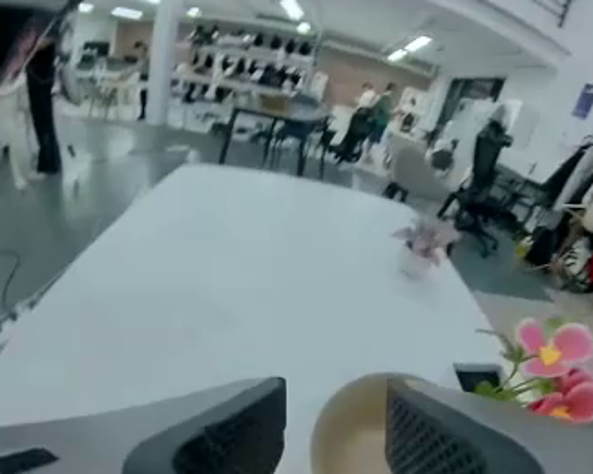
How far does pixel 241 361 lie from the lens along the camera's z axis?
263 mm

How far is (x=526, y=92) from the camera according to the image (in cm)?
334.2

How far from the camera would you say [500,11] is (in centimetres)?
242.9

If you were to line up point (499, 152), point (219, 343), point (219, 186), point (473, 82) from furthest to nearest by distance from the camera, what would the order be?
point (473, 82)
point (499, 152)
point (219, 186)
point (219, 343)

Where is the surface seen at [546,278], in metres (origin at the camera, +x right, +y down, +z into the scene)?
(2.608, 0.423, 2.198)

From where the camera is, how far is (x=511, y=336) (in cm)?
143.0

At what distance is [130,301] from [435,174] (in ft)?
5.83

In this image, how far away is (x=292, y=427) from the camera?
21.5 centimetres

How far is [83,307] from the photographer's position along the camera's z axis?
0.27 m

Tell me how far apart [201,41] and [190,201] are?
3864 mm

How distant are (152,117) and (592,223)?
5.60m

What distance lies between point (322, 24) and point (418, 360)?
6.87 meters

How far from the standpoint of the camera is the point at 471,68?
463.6cm

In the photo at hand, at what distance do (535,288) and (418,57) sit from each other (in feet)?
18.17

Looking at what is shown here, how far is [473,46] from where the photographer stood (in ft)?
12.53

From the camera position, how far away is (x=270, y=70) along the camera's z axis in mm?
3594

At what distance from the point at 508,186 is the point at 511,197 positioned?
5.332 ft

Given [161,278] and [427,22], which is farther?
[427,22]

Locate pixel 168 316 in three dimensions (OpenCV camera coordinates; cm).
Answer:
(-14.2, 8.6, 29.1)

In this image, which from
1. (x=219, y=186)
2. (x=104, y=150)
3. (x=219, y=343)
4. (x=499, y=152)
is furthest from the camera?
(x=104, y=150)

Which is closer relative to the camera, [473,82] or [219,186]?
[219,186]

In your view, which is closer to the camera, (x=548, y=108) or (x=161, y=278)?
(x=161, y=278)

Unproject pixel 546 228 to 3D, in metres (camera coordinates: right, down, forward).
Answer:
(2.732, -0.114, 2.325)
